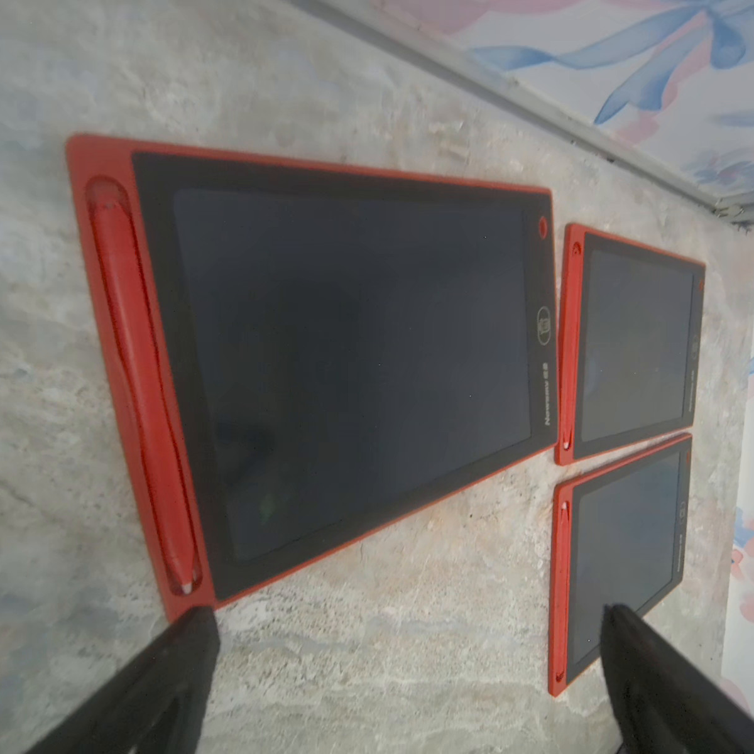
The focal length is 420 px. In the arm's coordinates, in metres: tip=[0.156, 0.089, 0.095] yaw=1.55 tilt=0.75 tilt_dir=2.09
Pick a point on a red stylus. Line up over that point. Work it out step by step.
Red stylus: pixel (107, 197)
Spot straight below the gripper: (274, 508)
Error right in the picture ≈ -0.045 m
Error up in the picture ≈ 0.099 m
Picture right, in the arm's axes = (cos(yaw), sin(yaw)) = (cos(1.55), sin(1.55)) = (0.021, 1.000)
Picture up, in the arm's axes = (-sin(yaw), cos(yaw)) = (-1.000, 0.021)
Move = error right * picture right + error up * picture up = -0.045 * (0.021, 1.000) + 0.099 * (-1.000, 0.021) = (-0.100, -0.043) m
New position = tip + move = (0.156, 0.089) + (-0.100, -0.043) = (0.056, 0.046) m
Distance to move = sqrt((-0.100)^2 + (-0.043)^2) = 0.109 m
Lined up already (within 0.02 m)? 0.109 >= 0.02, so no
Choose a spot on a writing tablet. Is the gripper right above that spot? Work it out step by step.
Writing tablet: pixel (617, 509)
Spot straight below the gripper: (274, 508)
Error right in the picture ≈ 0.269 m
Error up in the picture ≈ -0.067 m
Picture right, in the arm's axes = (cos(yaw), sin(yaw)) = (cos(1.55), sin(1.55)) = (0.021, 1.000)
Picture up, in the arm's axes = (-sin(yaw), cos(yaw)) = (-1.000, 0.021)
Move = error right * picture right + error up * picture up = 0.269 * (0.021, 1.000) + (-0.067) * (-1.000, 0.021) = (0.073, 0.268) m
New position = tip + move = (0.156, 0.089) + (0.073, 0.268) = (0.229, 0.357) m
Distance to move = sqrt(0.073^2 + 0.268^2) = 0.278 m
Lined up (within 0.02 m)? 0.278 >= 0.02, so no
